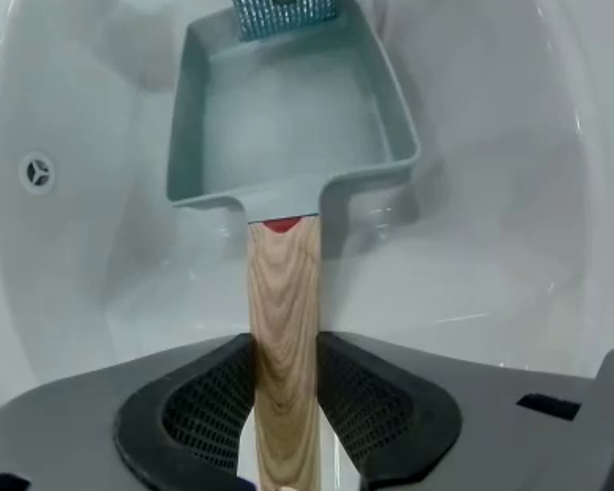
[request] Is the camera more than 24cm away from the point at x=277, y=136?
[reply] no
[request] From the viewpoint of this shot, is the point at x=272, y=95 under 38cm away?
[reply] yes
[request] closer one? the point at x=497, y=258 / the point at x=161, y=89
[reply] the point at x=497, y=258
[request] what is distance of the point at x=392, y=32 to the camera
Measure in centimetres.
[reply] about 15.8cm
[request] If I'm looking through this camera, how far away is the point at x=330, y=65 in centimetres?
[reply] about 16.5cm
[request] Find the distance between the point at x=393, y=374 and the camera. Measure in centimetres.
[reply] about 7.5cm
